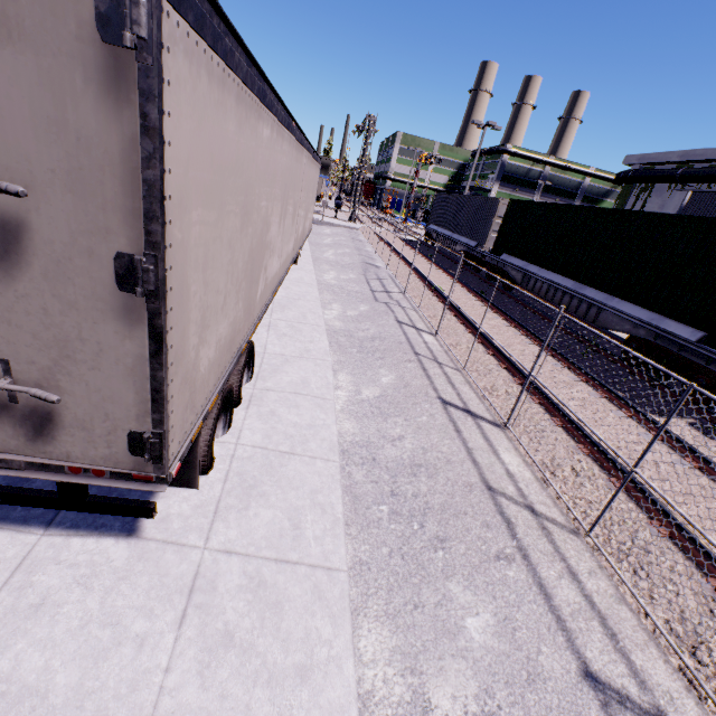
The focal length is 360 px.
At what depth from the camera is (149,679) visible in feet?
7.31

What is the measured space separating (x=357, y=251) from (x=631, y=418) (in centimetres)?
1609

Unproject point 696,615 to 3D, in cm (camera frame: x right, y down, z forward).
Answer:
(328, 250, 347)

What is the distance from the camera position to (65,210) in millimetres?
1707

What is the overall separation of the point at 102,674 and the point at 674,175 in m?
38.2

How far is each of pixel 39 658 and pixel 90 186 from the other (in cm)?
280

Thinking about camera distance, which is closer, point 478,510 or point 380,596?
point 380,596

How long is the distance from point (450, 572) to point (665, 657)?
191 cm

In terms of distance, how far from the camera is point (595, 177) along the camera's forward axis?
6194 cm

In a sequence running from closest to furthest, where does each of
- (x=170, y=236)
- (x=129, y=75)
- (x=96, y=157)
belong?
(x=129, y=75) → (x=96, y=157) → (x=170, y=236)

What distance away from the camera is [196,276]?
2.39 m

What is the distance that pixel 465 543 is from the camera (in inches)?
158

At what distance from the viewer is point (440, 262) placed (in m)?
23.0

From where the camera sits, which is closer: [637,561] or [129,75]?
[129,75]

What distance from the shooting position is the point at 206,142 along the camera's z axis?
217 centimetres

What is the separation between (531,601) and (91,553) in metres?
3.88

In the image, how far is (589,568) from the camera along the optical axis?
12.7 feet

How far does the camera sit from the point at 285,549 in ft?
10.5

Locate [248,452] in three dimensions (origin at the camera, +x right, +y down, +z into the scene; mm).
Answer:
(-1269, 1100, 4164)

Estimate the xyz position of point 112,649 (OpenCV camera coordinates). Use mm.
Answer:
(-1593, 1890, 2322)

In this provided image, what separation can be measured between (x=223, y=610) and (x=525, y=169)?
74.9 metres

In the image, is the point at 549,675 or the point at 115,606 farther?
the point at 549,675

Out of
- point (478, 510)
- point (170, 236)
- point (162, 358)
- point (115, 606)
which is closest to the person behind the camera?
point (170, 236)
